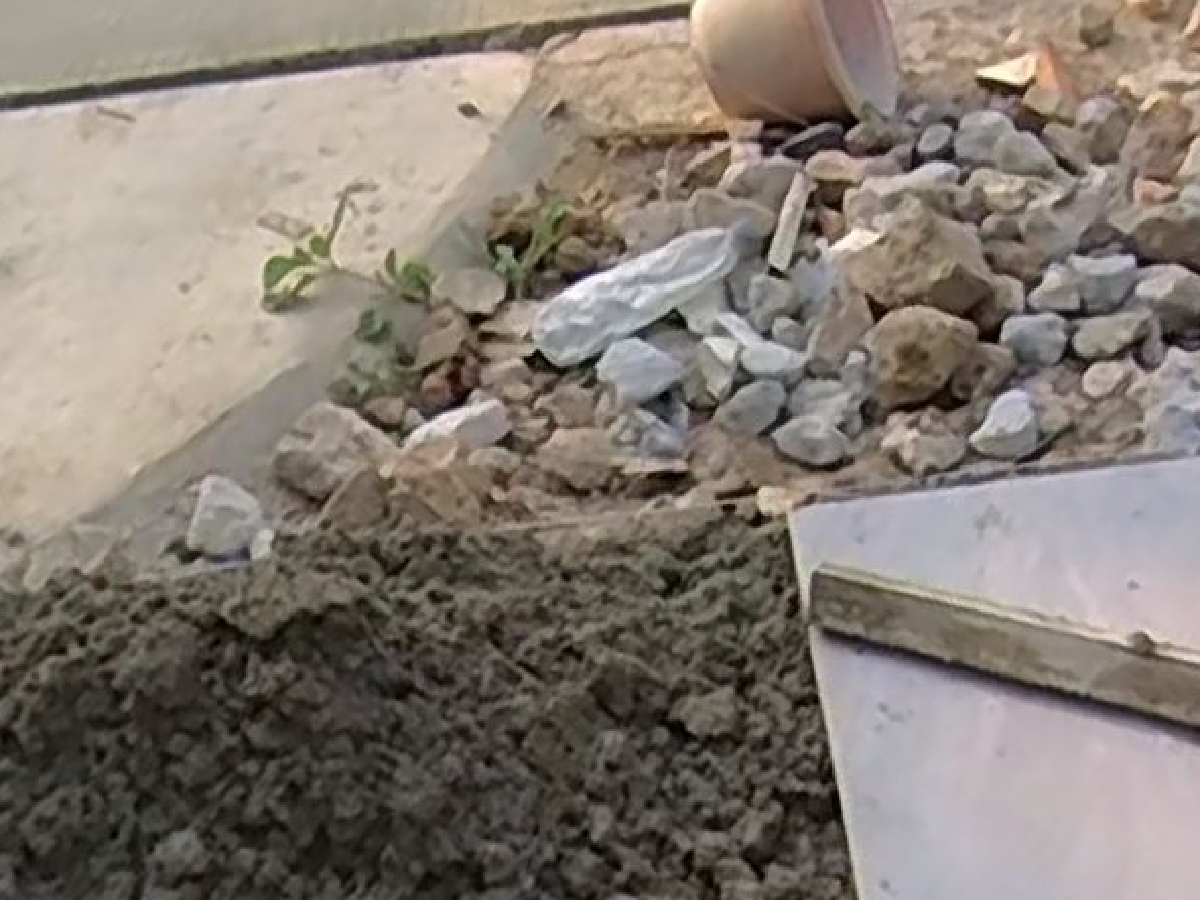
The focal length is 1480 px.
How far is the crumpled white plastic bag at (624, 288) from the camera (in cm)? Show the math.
Edges: (534, 348), (742, 227)
Real size ≈ 22.1 cm
Size in pixels = √((742 − 534)² + (348 − 227)²) = 241 px
Depth = focal length × real size / size in pixels = 1480 × 22.1 / 241 = 135.7 cm
